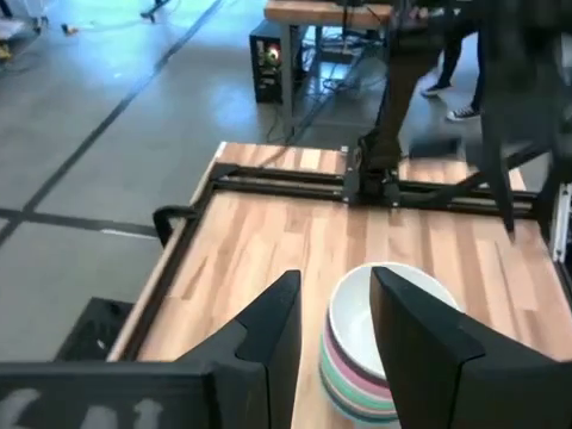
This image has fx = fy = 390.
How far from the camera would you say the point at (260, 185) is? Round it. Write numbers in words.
ninety-one centimetres
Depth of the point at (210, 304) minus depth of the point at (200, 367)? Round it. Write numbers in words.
sixty-seven centimetres
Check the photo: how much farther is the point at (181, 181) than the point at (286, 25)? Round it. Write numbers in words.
thirty-nine centimetres
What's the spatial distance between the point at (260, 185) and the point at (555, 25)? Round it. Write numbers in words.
seventy centimetres
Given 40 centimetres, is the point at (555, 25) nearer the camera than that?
yep
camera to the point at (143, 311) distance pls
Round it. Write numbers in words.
sixty-eight centimetres
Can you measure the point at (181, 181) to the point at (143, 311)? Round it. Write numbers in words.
one hundred seventy-one centimetres
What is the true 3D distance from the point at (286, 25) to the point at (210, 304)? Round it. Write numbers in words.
one hundred sixty-five centimetres
